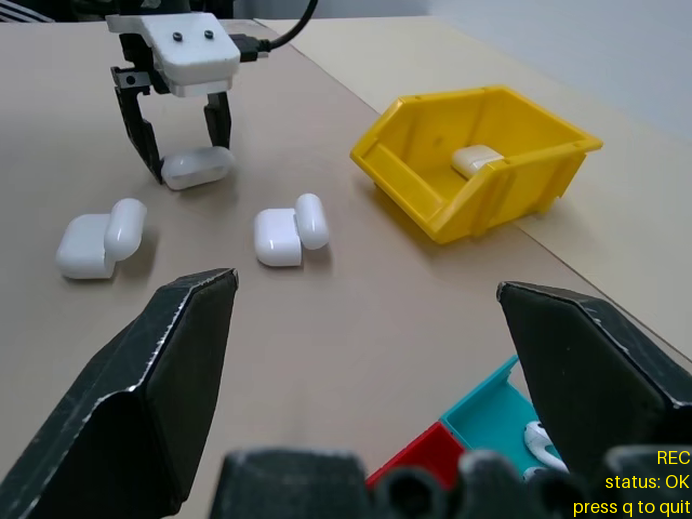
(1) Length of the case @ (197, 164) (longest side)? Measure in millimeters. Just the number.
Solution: 55
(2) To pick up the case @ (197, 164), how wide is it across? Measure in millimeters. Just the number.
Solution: 27
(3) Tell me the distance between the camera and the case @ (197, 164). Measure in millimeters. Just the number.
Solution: 321
